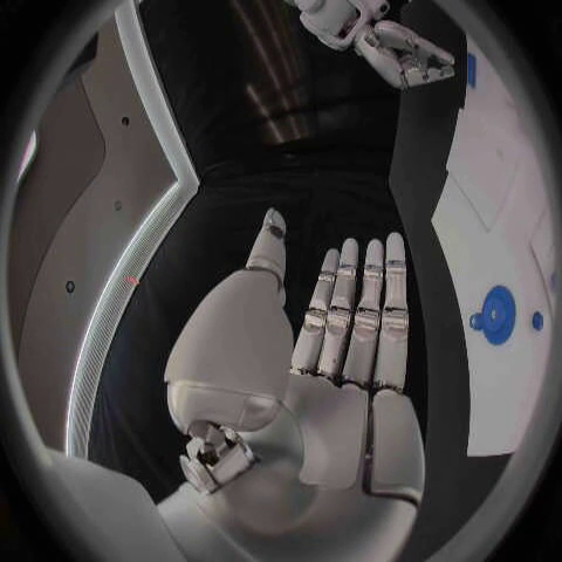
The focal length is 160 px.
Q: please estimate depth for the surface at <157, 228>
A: Estimated at 5.2 ft.
